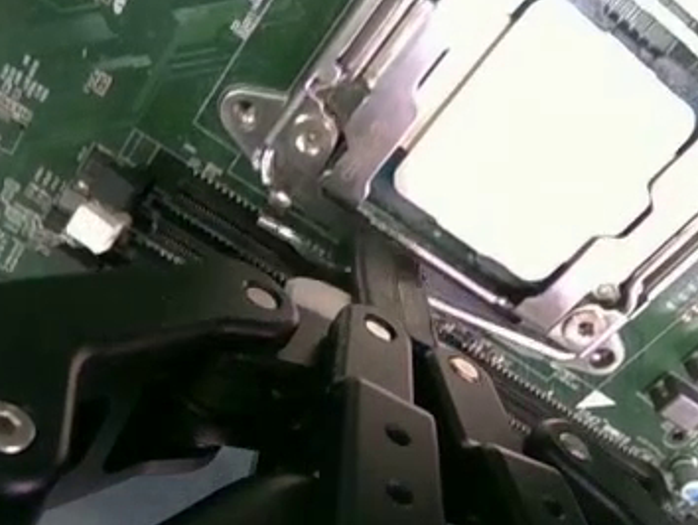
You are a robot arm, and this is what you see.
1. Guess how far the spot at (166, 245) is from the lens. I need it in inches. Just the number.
6.3
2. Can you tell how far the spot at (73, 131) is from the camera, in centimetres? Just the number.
15.5
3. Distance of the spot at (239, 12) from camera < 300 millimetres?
Yep.
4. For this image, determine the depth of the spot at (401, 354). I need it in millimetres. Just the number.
117
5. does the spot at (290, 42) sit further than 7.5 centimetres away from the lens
Yep.
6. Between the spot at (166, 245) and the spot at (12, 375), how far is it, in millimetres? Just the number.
85
